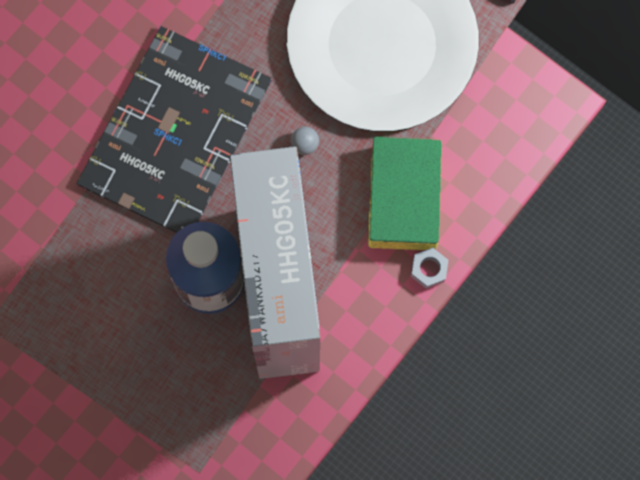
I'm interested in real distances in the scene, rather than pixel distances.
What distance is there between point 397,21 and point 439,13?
1.67 inches

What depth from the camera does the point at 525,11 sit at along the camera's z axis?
2620 mm

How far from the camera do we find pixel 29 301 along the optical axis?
164.4cm

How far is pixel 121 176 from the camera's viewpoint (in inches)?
65.41

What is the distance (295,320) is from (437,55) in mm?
385

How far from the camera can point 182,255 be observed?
1.53 meters

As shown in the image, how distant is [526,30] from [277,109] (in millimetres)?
1075

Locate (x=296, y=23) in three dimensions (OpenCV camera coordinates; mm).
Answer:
(-23, -214, 1685)

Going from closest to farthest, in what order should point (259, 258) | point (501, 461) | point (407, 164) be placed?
point (259, 258)
point (407, 164)
point (501, 461)

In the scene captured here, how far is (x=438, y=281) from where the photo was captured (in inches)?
64.28

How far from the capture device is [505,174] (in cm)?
167.3

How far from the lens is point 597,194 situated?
2.62 m

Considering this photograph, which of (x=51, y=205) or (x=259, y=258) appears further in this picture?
(x=51, y=205)

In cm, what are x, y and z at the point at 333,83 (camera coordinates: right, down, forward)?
(1.3, -15.4, 168.3)

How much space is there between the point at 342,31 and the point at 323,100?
0.261ft

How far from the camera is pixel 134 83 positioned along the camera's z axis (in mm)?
1681

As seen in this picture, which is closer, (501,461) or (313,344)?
(313,344)
